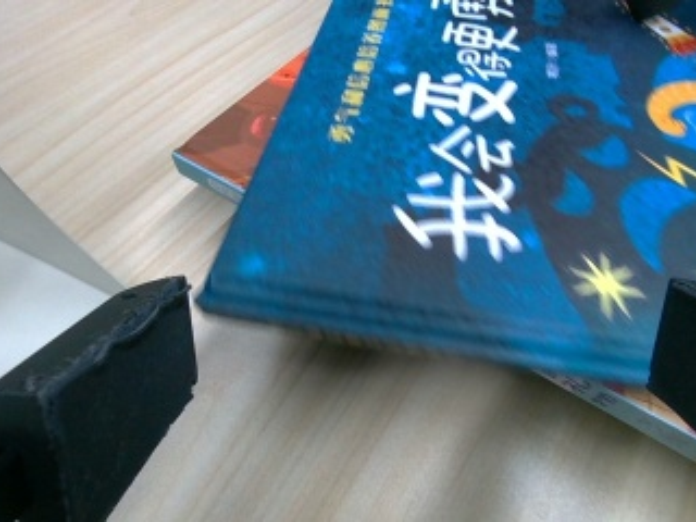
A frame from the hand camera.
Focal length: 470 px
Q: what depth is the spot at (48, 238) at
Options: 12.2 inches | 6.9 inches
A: 6.9 inches
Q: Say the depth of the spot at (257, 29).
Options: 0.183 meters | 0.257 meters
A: 0.257 meters
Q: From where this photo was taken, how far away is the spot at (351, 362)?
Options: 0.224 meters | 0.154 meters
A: 0.154 meters
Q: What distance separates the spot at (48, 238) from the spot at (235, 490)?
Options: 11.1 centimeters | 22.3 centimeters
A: 11.1 centimeters
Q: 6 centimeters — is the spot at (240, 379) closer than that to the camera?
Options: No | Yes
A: No
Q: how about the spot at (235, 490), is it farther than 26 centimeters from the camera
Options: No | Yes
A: No
